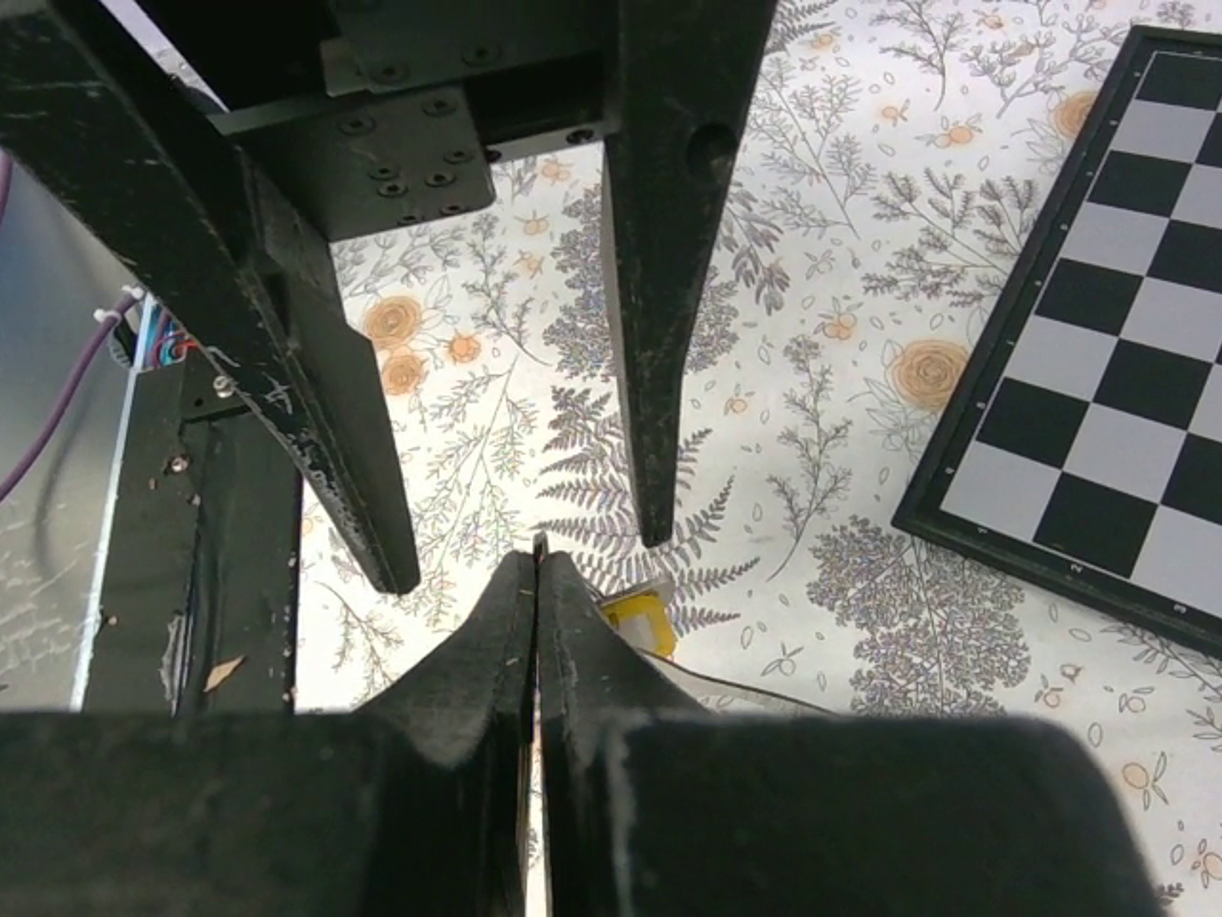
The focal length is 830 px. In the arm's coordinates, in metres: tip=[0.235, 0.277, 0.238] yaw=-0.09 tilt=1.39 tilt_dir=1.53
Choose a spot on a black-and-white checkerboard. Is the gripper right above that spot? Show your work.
Black-and-white checkerboard: at (1133, 472)
Going straight down, the gripper lands at: (686, 771)
Error right in the image ≈ 0.192 m
Error up in the image ≈ 0.103 m
Image right, in the arm's axes = (cos(yaw), sin(yaw)) = (cos(-0.09), sin(-0.09)) = (0.996, -0.090)
Image up, in the arm's axes = (-sin(yaw), cos(yaw)) = (0.090, 0.996)
Move = error right · image right + error up · image up = 0.192 · (0.996, -0.090) + 0.103 · (0.090, 0.996) = (0.201, 0.085) m
Goal = tip + move = (0.235, 0.277) + (0.201, 0.085) = (0.436, 0.362) m
Distance to move = √(0.201² + 0.085²) = 0.218 m
Lined up (within 0.02 m)? 0.218 ≥ 0.02, so no
